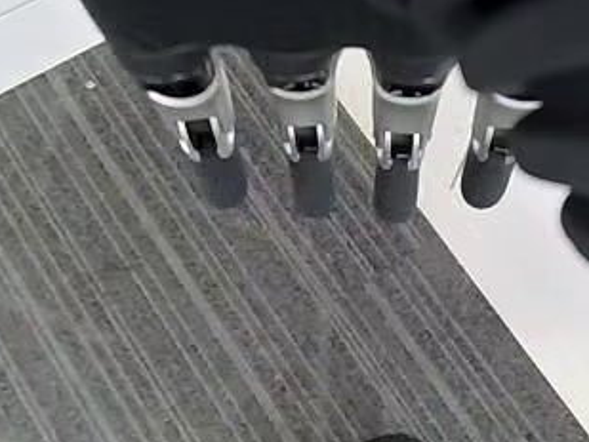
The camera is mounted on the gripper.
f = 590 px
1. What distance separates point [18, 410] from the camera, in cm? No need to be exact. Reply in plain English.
It's about 62 centimeters away.
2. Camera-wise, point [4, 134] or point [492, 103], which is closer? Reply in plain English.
Point [492, 103] is closer.
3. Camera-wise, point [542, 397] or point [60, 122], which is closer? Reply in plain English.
The closer one is point [542, 397].
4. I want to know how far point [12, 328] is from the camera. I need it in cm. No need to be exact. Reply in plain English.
About 65 centimeters from the camera.
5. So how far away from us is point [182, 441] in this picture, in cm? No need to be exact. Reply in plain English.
59 centimeters.
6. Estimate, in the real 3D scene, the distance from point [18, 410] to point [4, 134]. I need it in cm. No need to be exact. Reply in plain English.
They're about 30 centimeters apart.
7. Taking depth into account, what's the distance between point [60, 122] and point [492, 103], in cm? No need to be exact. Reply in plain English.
About 66 centimeters.
